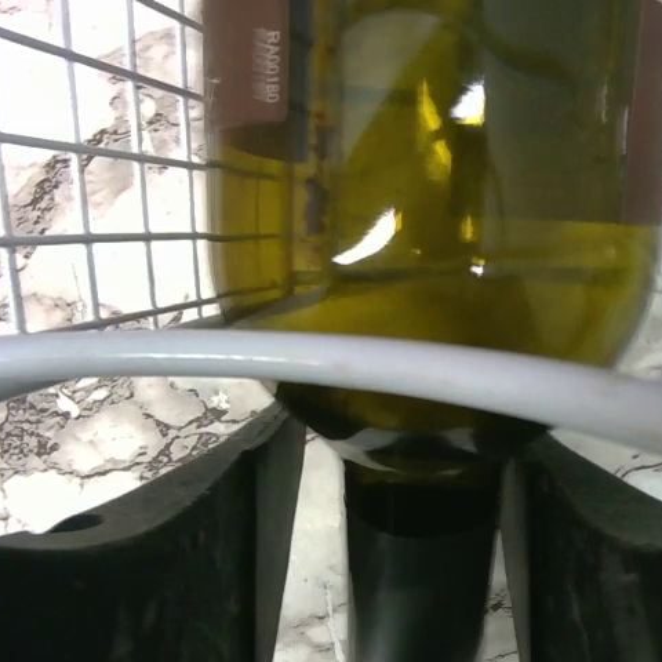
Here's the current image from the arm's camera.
distance left right from fingers to the olive-green wine bottle at pixel (440, 207) in cm?
0.8 centimetres to the right
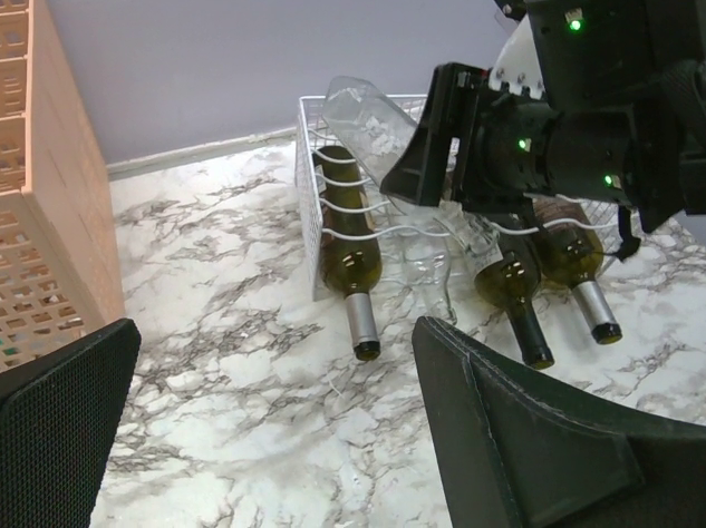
distance left right from fingers to the peach perforated plastic organizer at pixel (12, 206) in cm?
18.0 centimetres to the left
